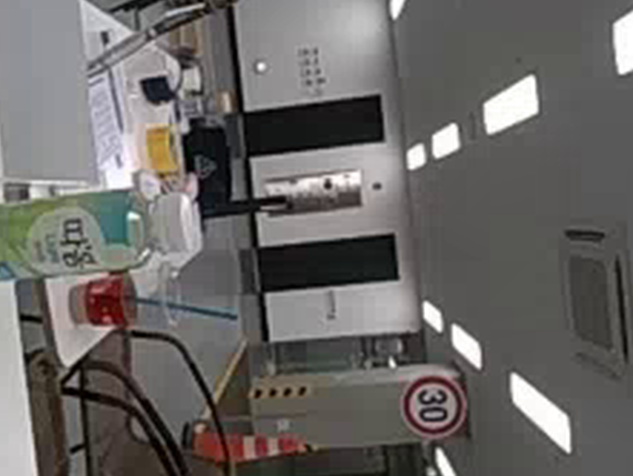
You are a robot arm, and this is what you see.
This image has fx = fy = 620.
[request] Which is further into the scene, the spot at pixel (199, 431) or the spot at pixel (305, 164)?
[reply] spot at pixel (305, 164)
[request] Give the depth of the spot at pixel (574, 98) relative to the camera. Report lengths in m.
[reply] 3.92
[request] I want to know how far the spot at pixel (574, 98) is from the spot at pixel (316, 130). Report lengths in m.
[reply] 5.27
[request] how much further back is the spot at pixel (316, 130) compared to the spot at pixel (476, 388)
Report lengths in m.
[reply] 2.54
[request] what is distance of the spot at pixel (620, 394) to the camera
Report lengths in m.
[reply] 3.69
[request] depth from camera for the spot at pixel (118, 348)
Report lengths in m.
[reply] 1.85
